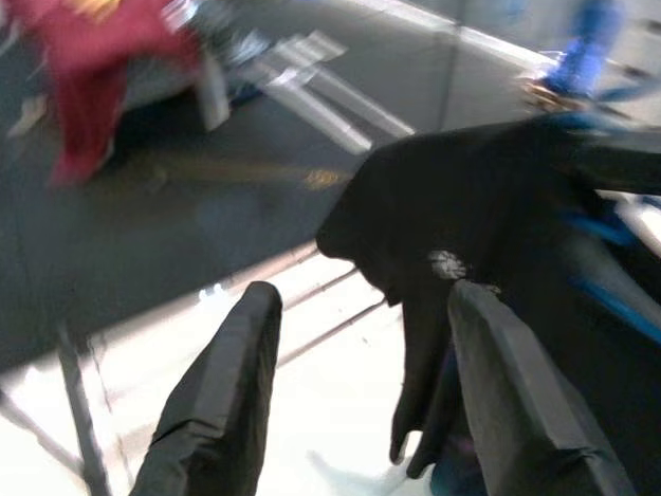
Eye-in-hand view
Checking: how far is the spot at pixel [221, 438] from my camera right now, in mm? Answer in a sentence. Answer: The distance between the lens and the spot at pixel [221, 438] is 64 millimeters.
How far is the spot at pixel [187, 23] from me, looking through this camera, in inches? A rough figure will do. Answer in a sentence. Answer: The z-distance from the camera to the spot at pixel [187, 23] is 49 inches.
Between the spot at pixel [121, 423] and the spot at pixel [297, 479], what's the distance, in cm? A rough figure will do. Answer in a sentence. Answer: Measured in 3D, the distance from the spot at pixel [121, 423] to the spot at pixel [297, 479] is 37 centimeters.
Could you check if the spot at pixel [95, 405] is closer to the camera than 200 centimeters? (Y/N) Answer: Y
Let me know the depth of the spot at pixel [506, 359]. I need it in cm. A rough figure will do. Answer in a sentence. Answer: Looking through the camera, the spot at pixel [506, 359] is about 7 centimeters away.
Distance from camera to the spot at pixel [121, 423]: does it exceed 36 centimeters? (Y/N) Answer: Y
